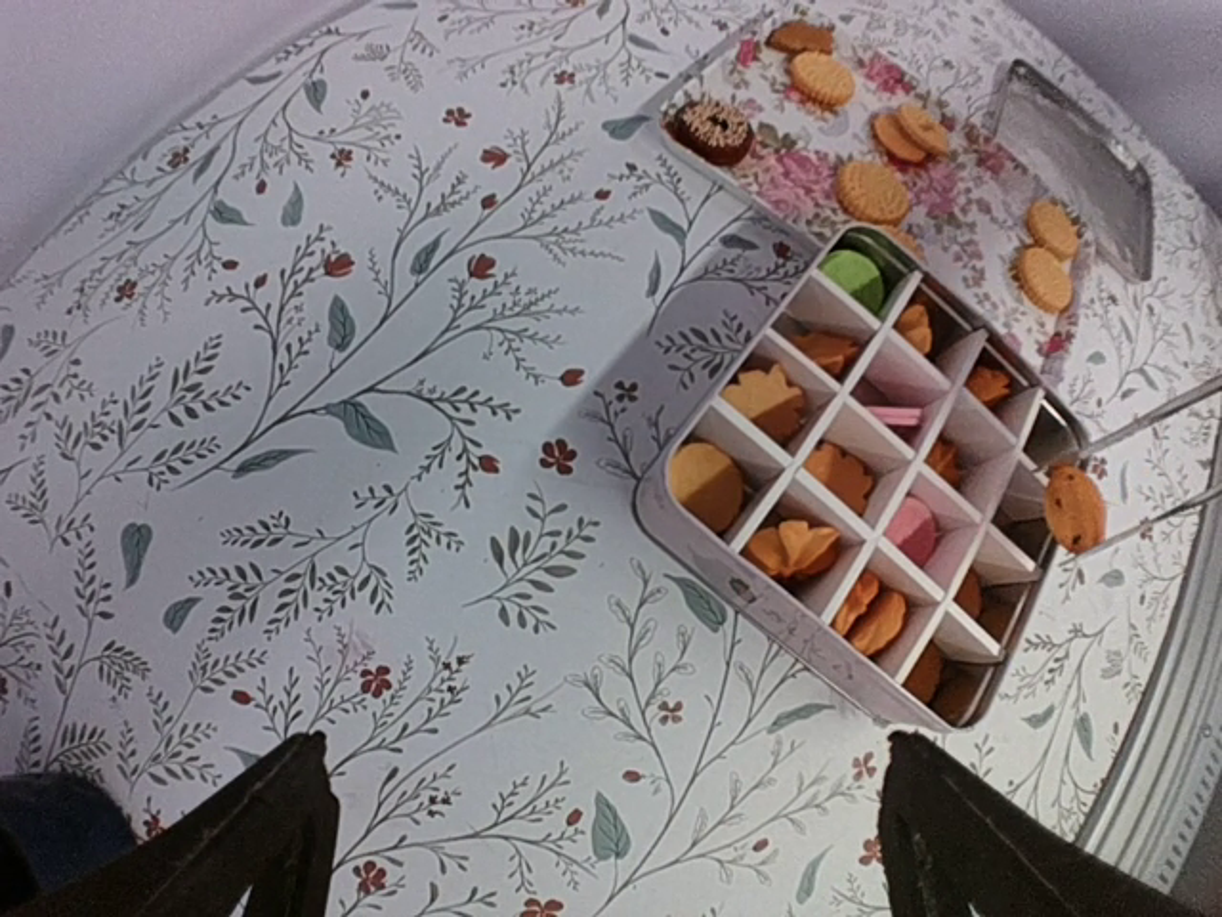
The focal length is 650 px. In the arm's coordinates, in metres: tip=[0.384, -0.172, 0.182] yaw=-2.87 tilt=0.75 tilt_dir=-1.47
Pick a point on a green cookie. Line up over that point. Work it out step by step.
Green cookie: pixel (846, 268)
Spot straight below the gripper: (544, 690)
Error right in the picture: about 0.144 m
Error up in the picture: about 0.197 m
Picture right, in the arm's axes = (cos(yaw), sin(yaw)) = (cos(-2.87), sin(-2.87)) = (-0.963, -0.268)
Picture up, in the arm's axes = (-sin(yaw), cos(yaw)) = (0.268, -0.963)
Move = error right * picture right + error up * picture up = 0.144 * (-0.963, -0.268) + 0.197 * (0.268, -0.963) = (-0.086, -0.228) m
Target = tip + move = (0.384, -0.172) + (-0.086, -0.228) = (0.298, -0.400) m
Distance to move = sqrt((-0.086)^2 + (-0.228)^2) = 0.244 m
Lined up before the move (within 0.02 m)? 0.244 >= 0.02, so no
